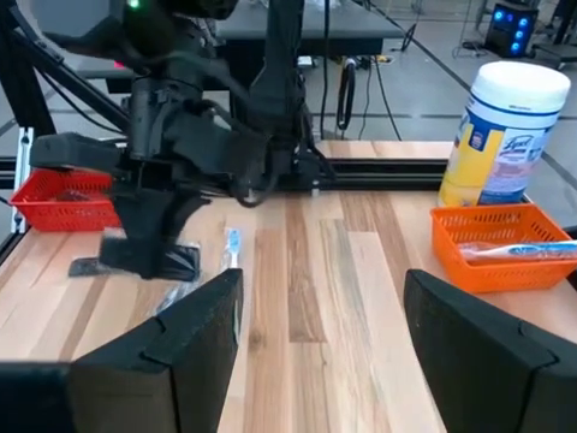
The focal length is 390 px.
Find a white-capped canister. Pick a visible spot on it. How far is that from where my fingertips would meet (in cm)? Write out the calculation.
Where the fingertips would meet: pixel (324, 283), depth ≈ 10.9 cm
White-capped canister: pixel (518, 95), depth ≈ 45.8 cm
Ahead = object depth − fingertip depth = 45.8 − 10.9 = 34.9 cm
Right of the fingertips ≈ 26.4 cm
Down from the fingertips ≈ -16.3 cm
Total distance = √(ahead² + right² + down²) = √(34.9² + 26.4² + (-16.3)²) = 46.7 cm
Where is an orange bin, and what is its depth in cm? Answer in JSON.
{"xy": [505, 224], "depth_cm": 53.6}
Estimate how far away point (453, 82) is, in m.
3.578
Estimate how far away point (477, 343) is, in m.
0.071
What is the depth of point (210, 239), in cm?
54.0
